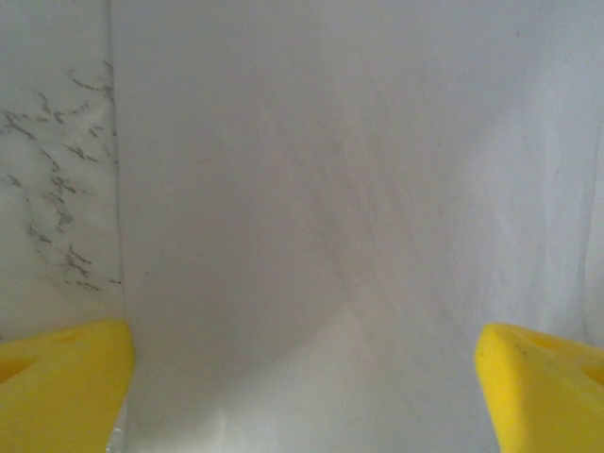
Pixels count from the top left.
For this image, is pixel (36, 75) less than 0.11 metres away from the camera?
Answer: Yes
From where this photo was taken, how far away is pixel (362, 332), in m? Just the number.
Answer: 0.125
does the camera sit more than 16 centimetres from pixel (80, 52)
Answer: No
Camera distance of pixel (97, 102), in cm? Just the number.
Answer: 8.4
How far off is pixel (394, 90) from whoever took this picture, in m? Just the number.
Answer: 0.120
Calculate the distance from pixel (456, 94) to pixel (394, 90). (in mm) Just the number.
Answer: 29
